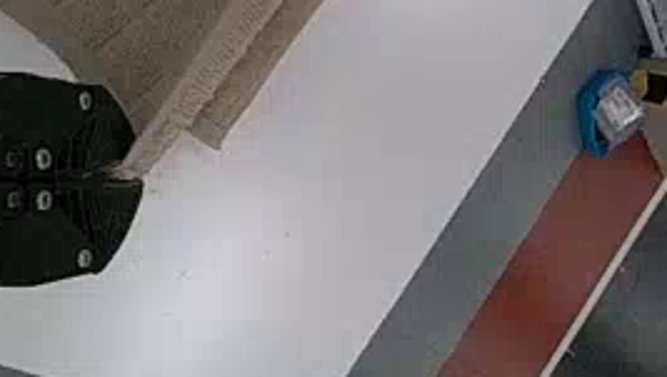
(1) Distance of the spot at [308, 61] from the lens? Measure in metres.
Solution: I'd estimate 0.377 metres.
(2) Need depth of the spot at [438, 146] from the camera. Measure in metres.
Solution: 0.485 metres from the camera.
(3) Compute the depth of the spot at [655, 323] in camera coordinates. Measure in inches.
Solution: Roughly 140.1 inches from the viewpoint.
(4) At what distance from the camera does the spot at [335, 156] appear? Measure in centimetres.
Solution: Roughly 42.1 centimetres from the viewpoint.
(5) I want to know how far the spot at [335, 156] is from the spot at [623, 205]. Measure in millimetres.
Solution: They're about 2672 millimetres apart.
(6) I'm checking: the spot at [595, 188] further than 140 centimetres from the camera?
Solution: Yes
